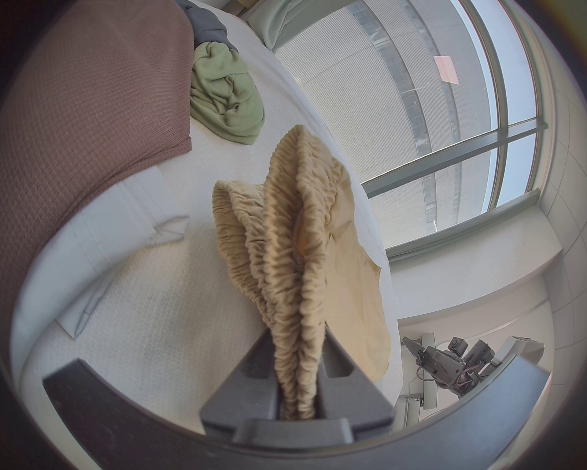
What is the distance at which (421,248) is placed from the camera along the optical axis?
5.188 feet

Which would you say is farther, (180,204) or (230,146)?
(230,146)

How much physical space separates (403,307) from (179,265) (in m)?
2.159

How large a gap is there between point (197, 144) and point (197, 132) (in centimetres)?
1.4

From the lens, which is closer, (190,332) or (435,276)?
(190,332)

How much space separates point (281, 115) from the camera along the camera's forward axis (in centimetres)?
25.5

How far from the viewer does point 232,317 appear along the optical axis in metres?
0.091

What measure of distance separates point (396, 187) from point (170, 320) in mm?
1587

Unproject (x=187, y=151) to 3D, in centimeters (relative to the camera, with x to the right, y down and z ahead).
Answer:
(-7.4, -5.9, 9.1)

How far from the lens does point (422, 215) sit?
1412 mm

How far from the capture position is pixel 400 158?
1.113 metres

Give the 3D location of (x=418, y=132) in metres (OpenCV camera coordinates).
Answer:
(0.980, -0.807, 0.894)

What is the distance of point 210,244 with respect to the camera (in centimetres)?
9.6

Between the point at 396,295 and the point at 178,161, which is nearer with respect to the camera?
the point at 178,161

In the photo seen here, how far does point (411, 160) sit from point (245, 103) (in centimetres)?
154.4

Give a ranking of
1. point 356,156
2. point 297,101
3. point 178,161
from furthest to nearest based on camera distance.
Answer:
1. point 356,156
2. point 297,101
3. point 178,161

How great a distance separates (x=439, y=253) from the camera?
148.0 cm

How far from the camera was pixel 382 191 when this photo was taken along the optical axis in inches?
50.04

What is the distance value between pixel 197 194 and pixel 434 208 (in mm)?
1989

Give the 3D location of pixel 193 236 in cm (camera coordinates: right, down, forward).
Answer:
(-6.2, 0.0, 8.8)

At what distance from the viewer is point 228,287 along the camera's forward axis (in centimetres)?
9.7

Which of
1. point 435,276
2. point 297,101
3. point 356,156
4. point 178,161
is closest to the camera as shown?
point 178,161

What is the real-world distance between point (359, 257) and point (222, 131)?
0.291 m
